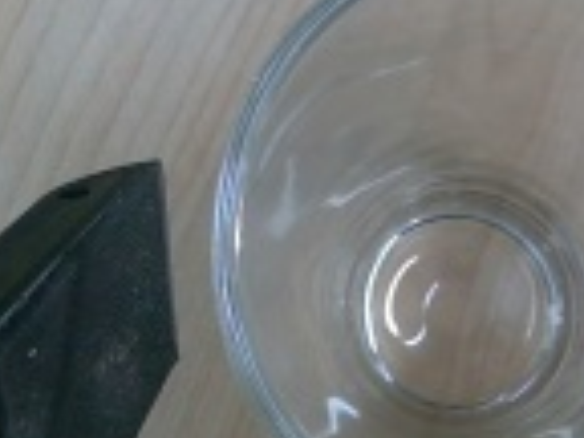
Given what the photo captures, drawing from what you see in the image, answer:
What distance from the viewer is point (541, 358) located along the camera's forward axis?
0.571 feet

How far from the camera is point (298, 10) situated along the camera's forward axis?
199 millimetres

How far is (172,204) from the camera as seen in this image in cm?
19.6

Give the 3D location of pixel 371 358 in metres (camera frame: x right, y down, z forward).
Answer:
(0.017, 0.028, 0.180)

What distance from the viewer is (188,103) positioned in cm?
19.8

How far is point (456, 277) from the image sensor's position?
0.590ft

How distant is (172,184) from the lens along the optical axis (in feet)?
0.643

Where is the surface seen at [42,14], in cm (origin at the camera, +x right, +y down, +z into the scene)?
(-5.5, -4.6, 20.4)

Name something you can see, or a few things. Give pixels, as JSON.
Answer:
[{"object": "clear glass", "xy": [553, 253]}]

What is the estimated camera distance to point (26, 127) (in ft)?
0.658

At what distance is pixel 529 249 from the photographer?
0.175m

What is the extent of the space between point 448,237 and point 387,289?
1.7 centimetres
